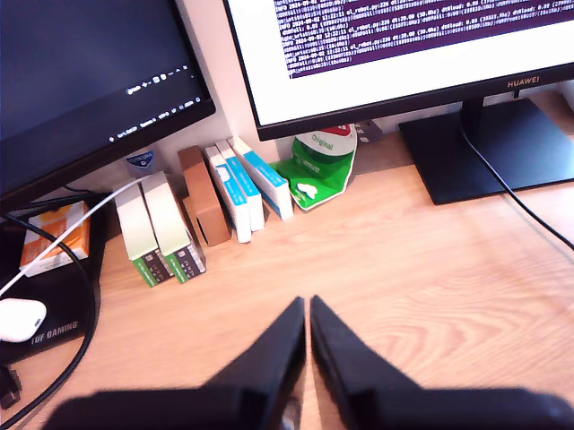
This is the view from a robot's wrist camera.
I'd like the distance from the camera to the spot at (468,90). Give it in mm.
421 mm.

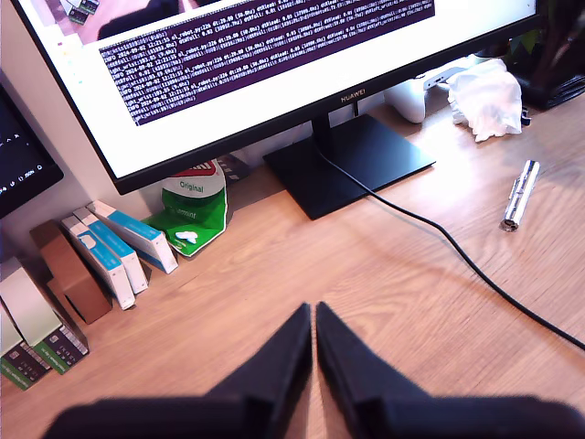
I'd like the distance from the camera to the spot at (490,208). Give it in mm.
460 mm.

